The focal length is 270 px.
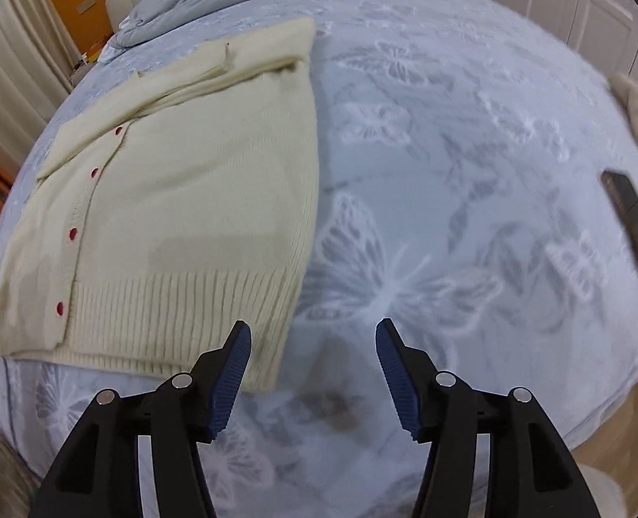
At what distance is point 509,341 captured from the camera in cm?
13.5

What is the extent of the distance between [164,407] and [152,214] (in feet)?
0.633

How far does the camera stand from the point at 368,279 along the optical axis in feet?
0.547

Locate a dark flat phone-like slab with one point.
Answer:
(632, 236)

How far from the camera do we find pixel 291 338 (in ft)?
0.516

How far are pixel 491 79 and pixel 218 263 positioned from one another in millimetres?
387

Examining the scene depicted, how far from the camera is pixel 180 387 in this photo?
70 millimetres

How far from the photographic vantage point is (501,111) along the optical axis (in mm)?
221

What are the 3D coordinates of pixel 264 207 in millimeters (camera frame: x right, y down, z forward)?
(-39, -38, 194)

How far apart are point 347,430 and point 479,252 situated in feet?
0.456

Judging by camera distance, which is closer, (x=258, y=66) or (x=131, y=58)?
(x=258, y=66)

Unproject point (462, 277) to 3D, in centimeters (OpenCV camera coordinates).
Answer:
(9.1, 1.1, 15.8)

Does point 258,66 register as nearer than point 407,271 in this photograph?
No

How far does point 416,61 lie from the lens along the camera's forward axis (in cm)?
27.2

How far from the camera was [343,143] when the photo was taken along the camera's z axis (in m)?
0.216

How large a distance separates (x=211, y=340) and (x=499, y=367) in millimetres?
177

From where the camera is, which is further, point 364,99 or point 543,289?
point 364,99

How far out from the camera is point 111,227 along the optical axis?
0.206 meters
